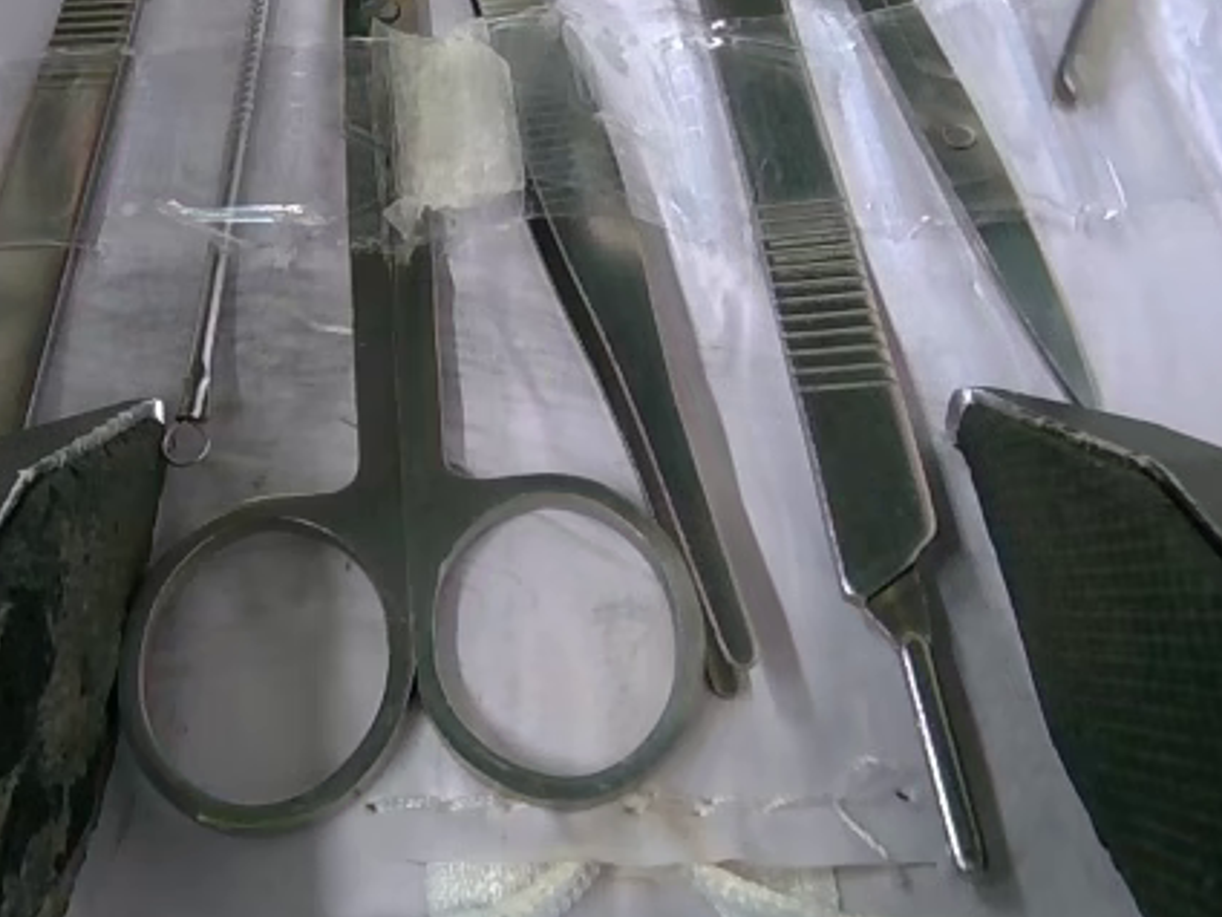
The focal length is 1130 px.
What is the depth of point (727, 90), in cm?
12.8
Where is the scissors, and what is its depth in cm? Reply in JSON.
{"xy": [410, 514], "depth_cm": 10.0}
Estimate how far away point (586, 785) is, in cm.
8.6
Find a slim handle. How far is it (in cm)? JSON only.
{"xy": [917, 650], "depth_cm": 9.0}
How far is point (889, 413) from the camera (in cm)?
10.1
